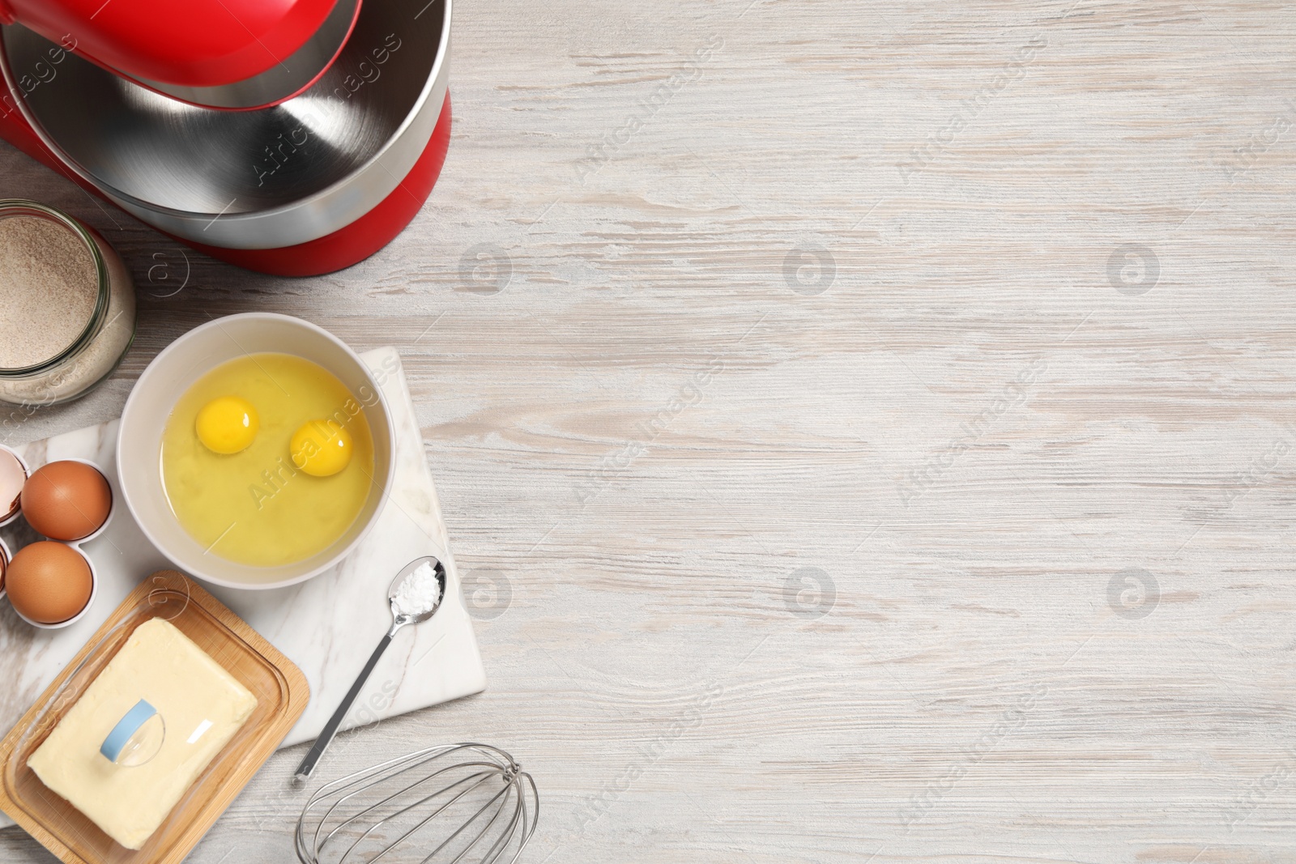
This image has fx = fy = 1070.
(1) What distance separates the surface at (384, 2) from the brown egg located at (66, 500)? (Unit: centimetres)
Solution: 34.5 centimetres
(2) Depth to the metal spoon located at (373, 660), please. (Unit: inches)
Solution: 26.3 inches
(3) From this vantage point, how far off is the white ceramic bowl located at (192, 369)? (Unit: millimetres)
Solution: 620 millimetres
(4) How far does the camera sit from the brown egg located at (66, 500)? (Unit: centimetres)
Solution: 61.8 centimetres
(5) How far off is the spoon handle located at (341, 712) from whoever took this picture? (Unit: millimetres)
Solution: 664 millimetres
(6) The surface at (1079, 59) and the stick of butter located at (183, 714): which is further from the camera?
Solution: the surface at (1079, 59)
